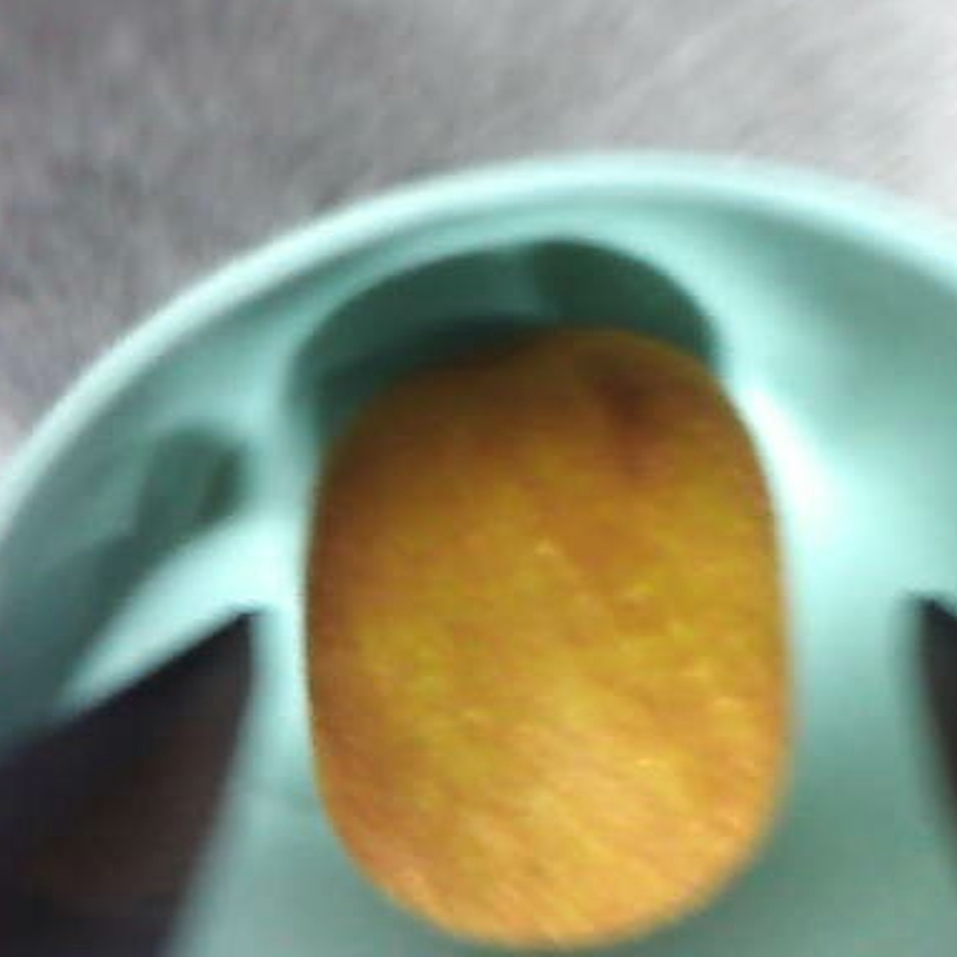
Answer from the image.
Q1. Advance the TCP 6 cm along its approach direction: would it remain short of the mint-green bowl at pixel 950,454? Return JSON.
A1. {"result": false}

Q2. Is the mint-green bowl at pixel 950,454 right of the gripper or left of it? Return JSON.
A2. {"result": "right"}

